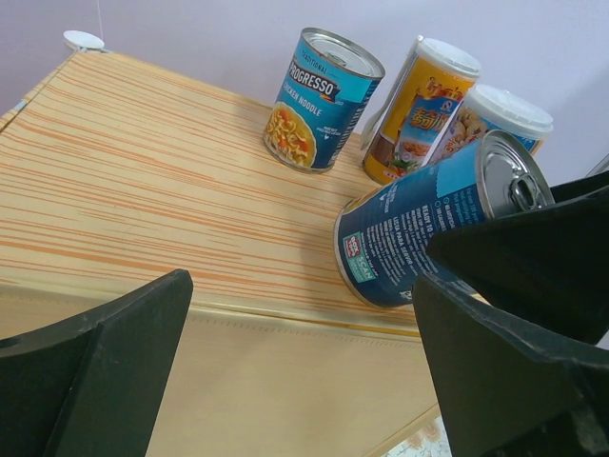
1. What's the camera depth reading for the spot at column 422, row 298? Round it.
About 0.14 meters.
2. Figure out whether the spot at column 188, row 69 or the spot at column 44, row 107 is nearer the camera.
The spot at column 44, row 107.
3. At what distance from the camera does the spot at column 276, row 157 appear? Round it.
About 0.37 meters.
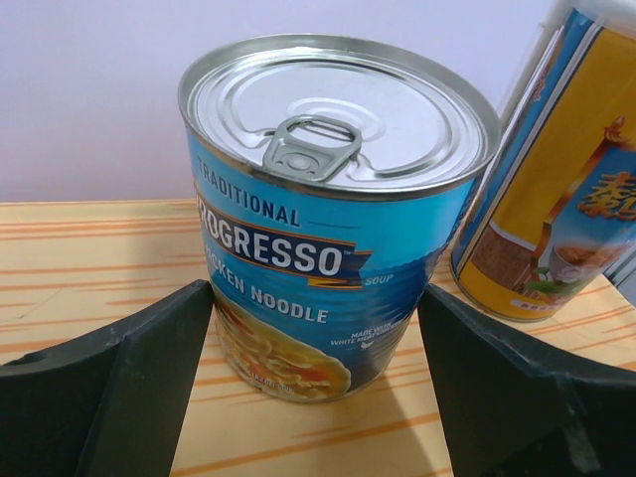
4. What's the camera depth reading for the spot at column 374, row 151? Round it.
About 0.09 meters.
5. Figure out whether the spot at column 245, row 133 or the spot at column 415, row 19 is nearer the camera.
The spot at column 245, row 133.
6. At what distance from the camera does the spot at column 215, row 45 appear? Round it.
About 0.26 meters.
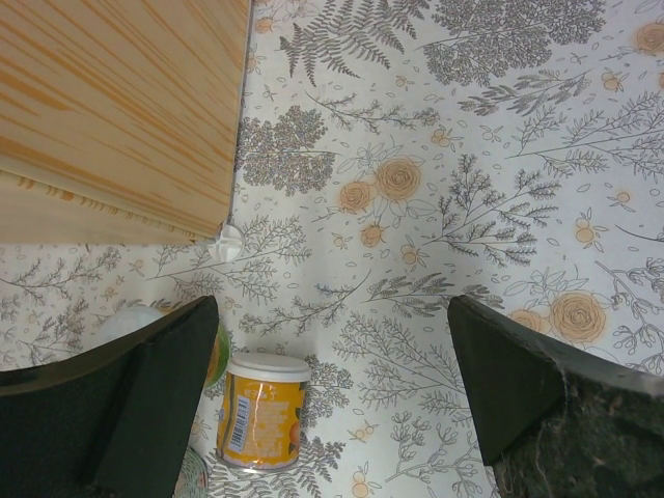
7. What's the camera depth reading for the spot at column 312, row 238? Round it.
About 0.37 meters.
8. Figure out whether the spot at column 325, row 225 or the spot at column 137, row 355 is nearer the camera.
The spot at column 137, row 355.
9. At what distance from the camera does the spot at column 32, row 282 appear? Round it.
About 0.43 meters.
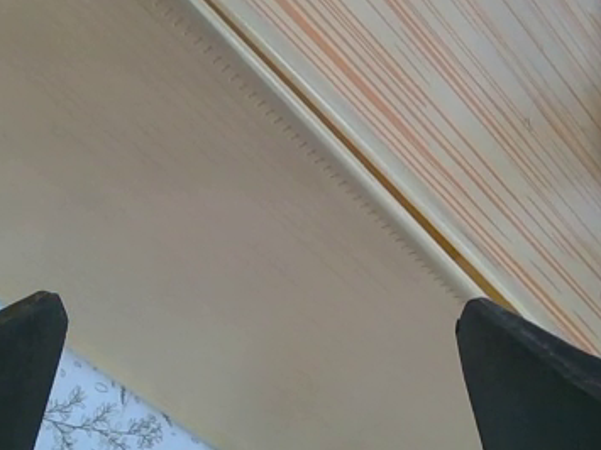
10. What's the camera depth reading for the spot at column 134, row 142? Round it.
About 0.25 meters.
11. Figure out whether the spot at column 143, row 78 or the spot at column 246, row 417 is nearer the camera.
The spot at column 143, row 78.
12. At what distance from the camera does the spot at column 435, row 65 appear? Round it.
About 0.27 meters.
